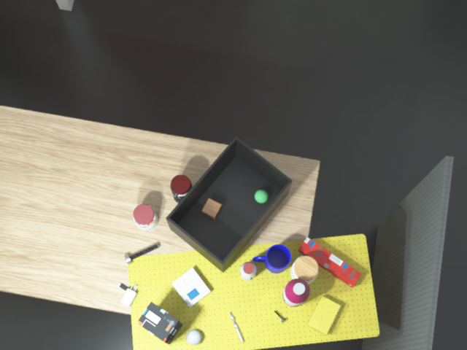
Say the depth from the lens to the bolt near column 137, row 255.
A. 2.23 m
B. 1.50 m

A.

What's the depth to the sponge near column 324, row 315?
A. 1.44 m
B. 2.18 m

B.

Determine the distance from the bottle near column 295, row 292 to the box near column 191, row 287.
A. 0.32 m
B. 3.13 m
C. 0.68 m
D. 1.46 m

A.

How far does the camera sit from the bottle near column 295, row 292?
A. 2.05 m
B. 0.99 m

A.

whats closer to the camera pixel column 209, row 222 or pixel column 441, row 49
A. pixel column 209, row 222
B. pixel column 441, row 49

A.

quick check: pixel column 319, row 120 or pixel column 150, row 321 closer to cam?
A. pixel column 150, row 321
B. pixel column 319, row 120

A.

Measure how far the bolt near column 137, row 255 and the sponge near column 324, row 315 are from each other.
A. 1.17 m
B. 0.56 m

B.

